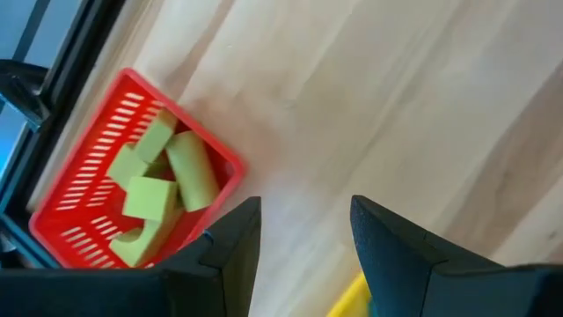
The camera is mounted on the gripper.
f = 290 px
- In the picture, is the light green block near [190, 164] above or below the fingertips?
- Above.
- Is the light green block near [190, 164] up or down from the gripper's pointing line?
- Down.
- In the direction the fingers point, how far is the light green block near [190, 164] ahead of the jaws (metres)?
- About 0.113 m.
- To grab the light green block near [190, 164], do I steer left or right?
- Left.
